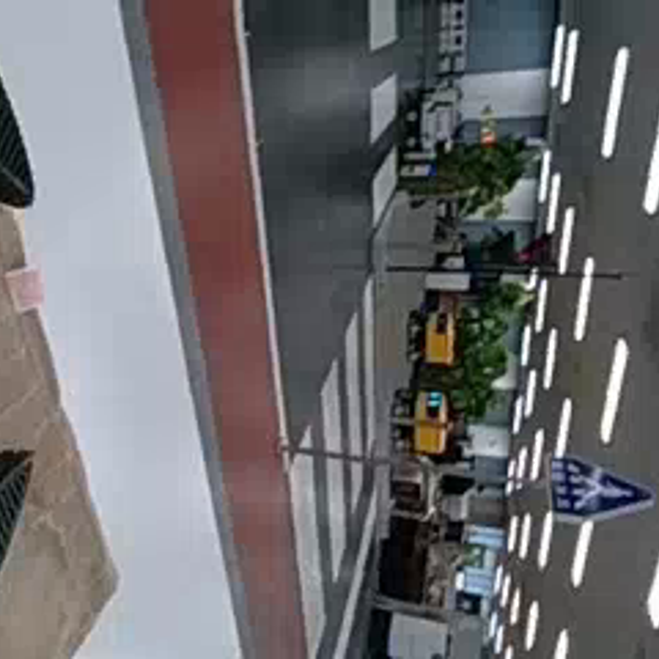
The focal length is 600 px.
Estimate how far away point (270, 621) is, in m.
3.865
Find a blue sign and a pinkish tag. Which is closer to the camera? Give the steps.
Blue sign: pixel (597, 495), depth ≈ 302.6 cm
Pinkish tag: pixel (26, 286), depth ≈ 36.7 cm
Comparison: 36.7 < 302.6
Closer: pinkish tag
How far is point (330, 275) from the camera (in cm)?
487.0
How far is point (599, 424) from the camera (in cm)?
721.8
